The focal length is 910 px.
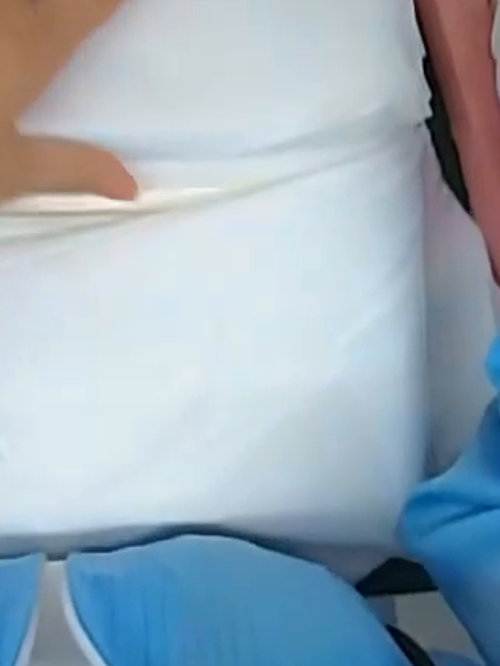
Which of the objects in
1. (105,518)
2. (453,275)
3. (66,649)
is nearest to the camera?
(66,649)

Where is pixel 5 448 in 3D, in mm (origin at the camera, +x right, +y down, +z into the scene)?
(-92, 43, 341)

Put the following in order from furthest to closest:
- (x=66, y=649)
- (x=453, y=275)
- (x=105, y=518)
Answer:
(x=453, y=275) → (x=105, y=518) → (x=66, y=649)

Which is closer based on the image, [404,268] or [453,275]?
[404,268]

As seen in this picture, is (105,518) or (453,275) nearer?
(105,518)

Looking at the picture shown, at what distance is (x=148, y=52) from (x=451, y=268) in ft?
0.567

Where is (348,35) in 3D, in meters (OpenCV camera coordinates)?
(0.035, -0.106, 0.319)

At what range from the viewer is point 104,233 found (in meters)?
0.340

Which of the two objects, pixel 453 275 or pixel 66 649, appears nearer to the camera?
pixel 66 649

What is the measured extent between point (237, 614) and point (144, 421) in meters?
0.083

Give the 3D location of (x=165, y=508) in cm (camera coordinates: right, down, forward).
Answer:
(-3.3, 6.7, 35.6)

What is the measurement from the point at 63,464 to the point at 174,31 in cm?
16.5

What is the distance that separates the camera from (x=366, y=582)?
16.38 inches

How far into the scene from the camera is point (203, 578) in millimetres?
317

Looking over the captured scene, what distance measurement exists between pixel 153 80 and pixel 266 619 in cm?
18.2

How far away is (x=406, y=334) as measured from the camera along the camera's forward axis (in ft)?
1.187

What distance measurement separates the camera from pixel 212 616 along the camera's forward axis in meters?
0.299

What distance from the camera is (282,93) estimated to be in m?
0.319

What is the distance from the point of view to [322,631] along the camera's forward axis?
0.299 m

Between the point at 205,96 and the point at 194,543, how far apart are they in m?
0.161

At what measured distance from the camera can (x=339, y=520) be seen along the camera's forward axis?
370 millimetres

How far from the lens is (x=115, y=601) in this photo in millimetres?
295
